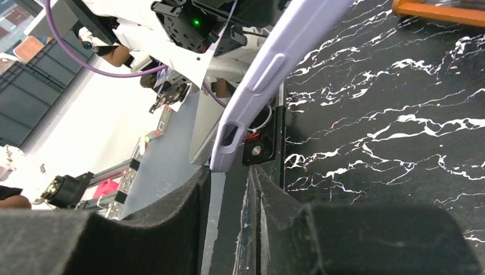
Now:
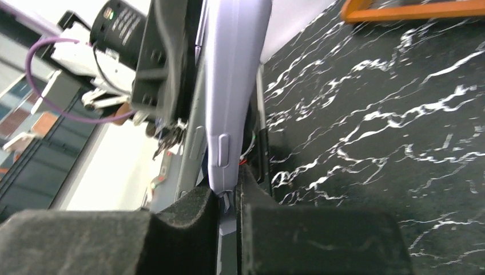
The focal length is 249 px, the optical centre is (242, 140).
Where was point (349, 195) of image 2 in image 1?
[368, 191]
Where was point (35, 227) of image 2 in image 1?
on the gripper
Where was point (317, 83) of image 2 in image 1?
[349, 71]
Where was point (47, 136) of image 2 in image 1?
[31, 62]
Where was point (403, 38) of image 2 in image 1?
[458, 44]
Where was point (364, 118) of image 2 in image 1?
[398, 119]
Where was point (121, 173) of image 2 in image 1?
[107, 119]
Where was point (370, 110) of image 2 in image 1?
[406, 112]
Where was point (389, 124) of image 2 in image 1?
[424, 130]
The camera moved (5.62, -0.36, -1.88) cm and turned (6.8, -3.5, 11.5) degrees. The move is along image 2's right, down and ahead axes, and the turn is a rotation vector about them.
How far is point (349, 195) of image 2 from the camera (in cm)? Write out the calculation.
Match in image 1: (368, 191)
Lens distortion: small
Without the rotation = (368, 191) rotated by (-6.8, 3.5, -11.5) degrees = (403, 195)
Parallax in x = 403 - 349 = 54 px
Pixels from centre = 403 - 242 = 161 px
Depth = (focal length * move right - pixels from centre * move ahead) / parallax = (249 * 5.62 - 161 * (-1.88)) / 54 = (1399.38 - (-302.68)) / 54 = 1702.06 / 54 = 31.5 cm
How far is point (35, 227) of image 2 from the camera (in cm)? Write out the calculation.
Match in image 1: it moves with the camera, so can't triangulate
Depth ≈ 3.2 cm
